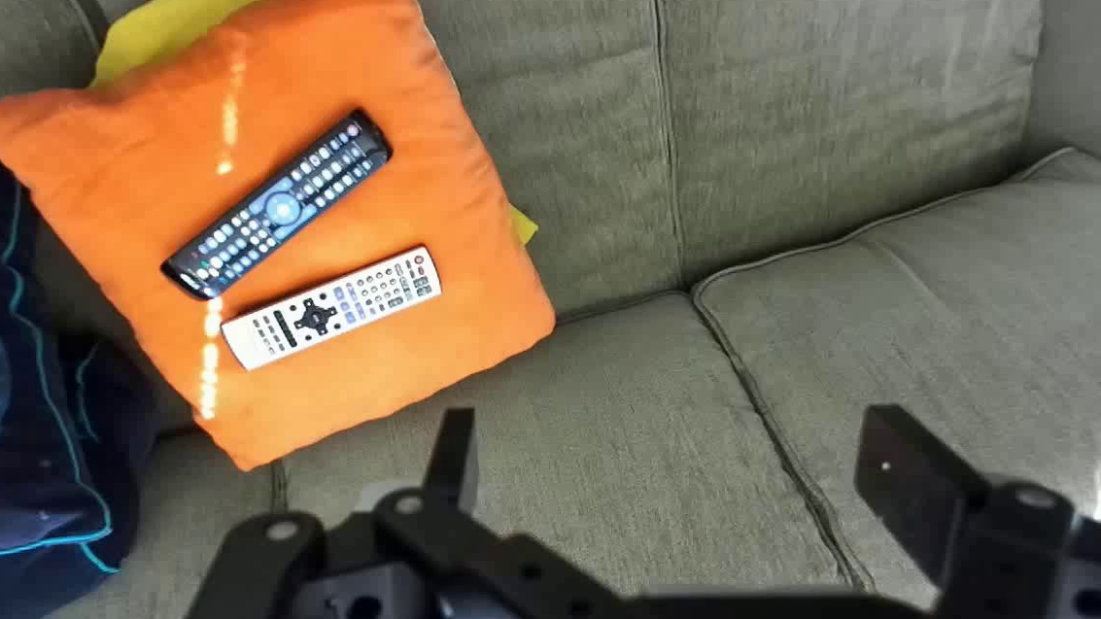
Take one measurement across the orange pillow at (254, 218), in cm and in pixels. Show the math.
True size: about 36.0 cm
Opposite edges: (106, 297), (463, 109)
Size in pixels = sqrt((463 - 106)^2 + (297 - 109)^2) = 403 px
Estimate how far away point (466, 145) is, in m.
0.66
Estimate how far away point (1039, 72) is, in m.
1.00
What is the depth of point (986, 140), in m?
1.02
